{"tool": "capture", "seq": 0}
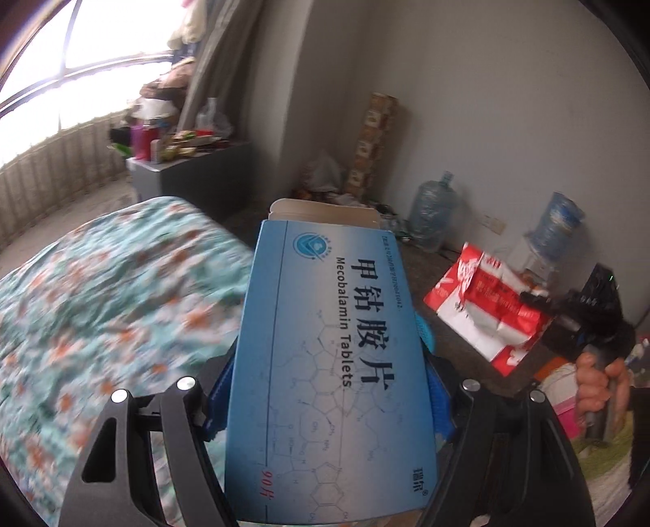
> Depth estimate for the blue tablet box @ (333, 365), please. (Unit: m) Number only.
0.081
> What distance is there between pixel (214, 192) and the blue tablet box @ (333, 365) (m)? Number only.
1.199
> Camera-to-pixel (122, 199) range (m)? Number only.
1.241
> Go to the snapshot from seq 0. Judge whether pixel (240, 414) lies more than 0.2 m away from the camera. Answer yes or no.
No
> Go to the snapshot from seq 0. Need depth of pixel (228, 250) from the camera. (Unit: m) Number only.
0.335
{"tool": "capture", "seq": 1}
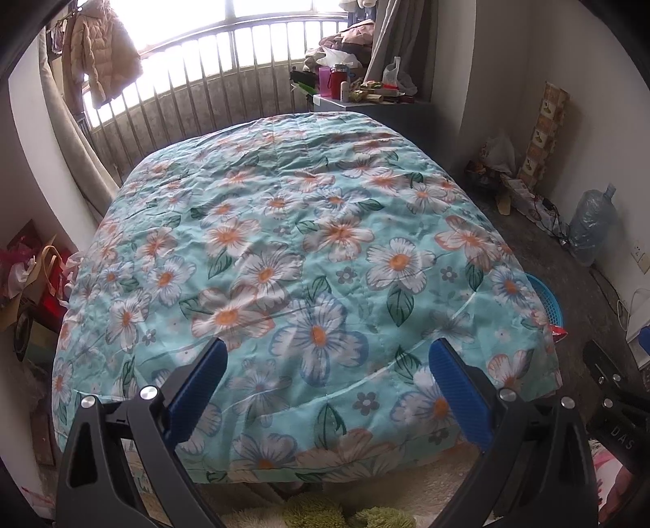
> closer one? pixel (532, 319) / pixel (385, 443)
pixel (385, 443)
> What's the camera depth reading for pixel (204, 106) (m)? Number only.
1.617
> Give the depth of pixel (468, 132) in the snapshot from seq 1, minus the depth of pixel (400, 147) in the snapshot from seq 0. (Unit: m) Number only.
-0.342
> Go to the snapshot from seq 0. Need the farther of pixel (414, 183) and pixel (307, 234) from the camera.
pixel (414, 183)
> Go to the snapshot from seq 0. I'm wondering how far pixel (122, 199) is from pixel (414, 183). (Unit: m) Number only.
1.982
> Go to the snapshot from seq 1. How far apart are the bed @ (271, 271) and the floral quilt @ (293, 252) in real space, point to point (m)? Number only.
0.029
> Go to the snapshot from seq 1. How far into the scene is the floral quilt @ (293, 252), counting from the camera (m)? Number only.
0.238
